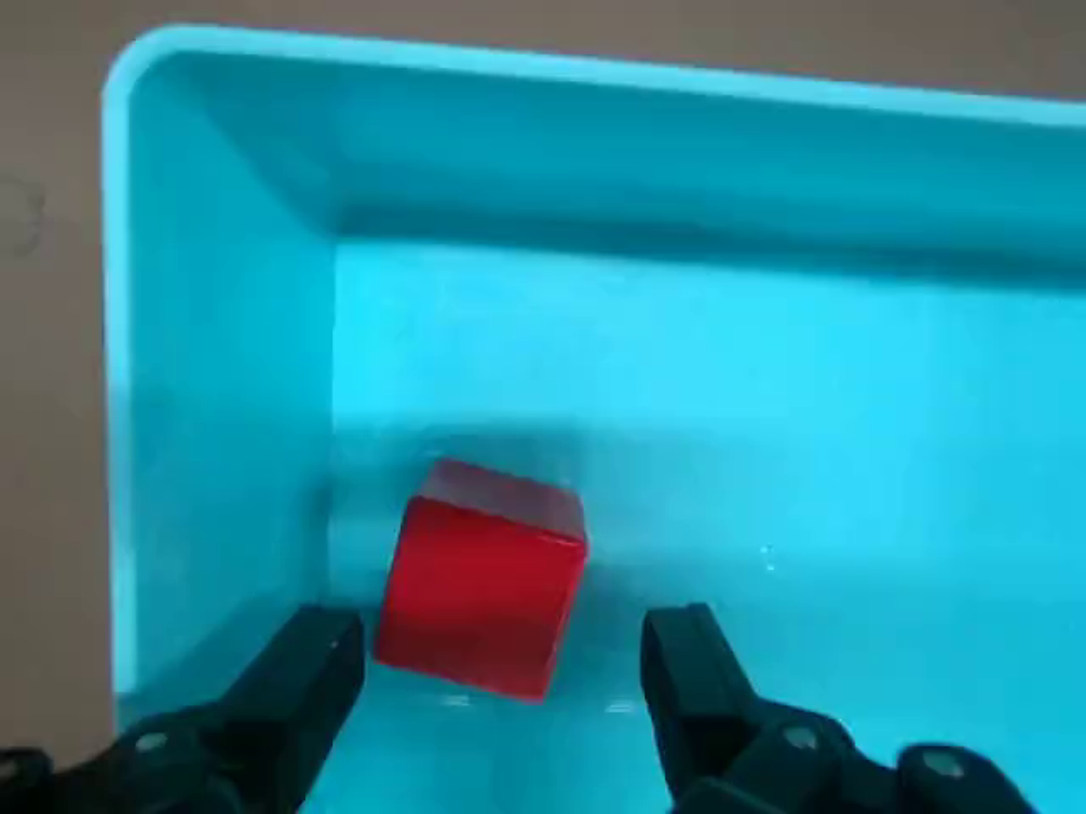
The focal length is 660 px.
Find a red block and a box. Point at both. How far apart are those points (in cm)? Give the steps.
Red block: at (482, 577), depth ≈ 17.4 cm
Box: at (219, 340), depth ≈ 14.5 cm
Difference across the image ≈ 8.2 cm
Depth difference = 17.4 − 14.5 = 2.9 cm
Distance = √(difference across the image² + depth difference²) = √(8.2² + 2.9²) = 8.7 cm
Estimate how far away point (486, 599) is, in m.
0.175
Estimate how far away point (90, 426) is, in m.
0.214
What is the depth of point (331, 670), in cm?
11.4
